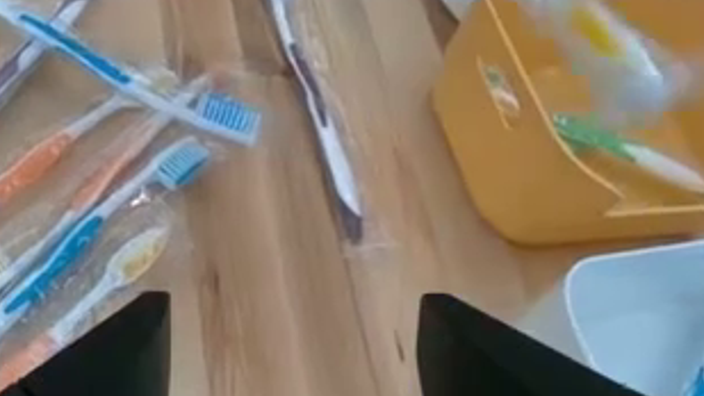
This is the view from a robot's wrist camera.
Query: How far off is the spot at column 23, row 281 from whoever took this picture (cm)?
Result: 27.3 centimetres
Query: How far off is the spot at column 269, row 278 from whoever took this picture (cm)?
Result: 33.6 centimetres
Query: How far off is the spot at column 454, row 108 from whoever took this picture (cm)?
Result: 41.6 centimetres
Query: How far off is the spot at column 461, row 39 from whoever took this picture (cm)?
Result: 40.7 centimetres
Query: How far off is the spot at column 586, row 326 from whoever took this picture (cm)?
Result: 39.3 centimetres
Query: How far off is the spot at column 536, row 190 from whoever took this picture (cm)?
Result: 37.1 centimetres
